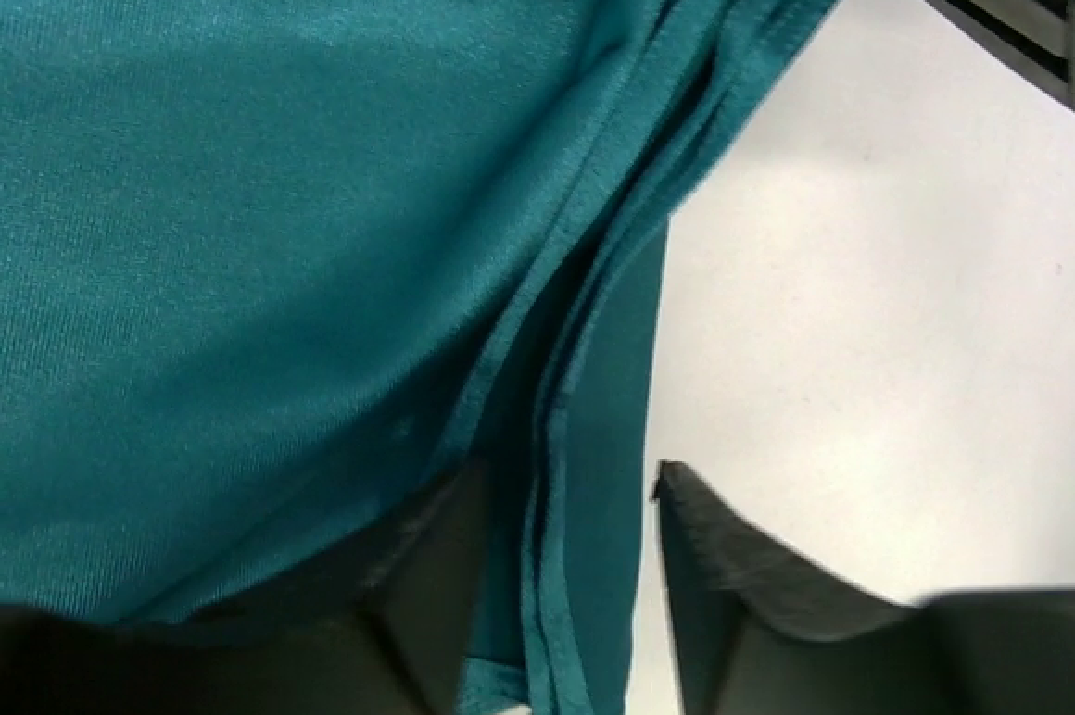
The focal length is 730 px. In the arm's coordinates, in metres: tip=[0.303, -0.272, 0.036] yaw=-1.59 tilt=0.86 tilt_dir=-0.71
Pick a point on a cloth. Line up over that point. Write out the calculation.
Cloth: at (340, 193)
Spot straight below the gripper: (532, 453)
Offset right in the image ≈ -0.036 m
Offset up in the image ≈ 0.055 m
Image right, in the arm's axes = (cos(yaw), sin(yaw)) = (cos(-1.59), sin(-1.59)) = (-0.019, -1.000)
Image up, in the arm's axes = (-sin(yaw), cos(yaw)) = (1.000, -0.019)
Move = offset right × image right + offset up × image up = -0.036 × (-0.019, -1.000) + 0.055 × (1.000, -0.019) = (0.056, 0.035) m
New position = tip + move = (0.303, -0.272) + (0.056, 0.035) = (0.359, -0.237) m
Distance to move = √(0.056² + 0.035²) = 0.066 m
Lined up already (within 0.02 m)? 0.066 ≥ 0.02, so no
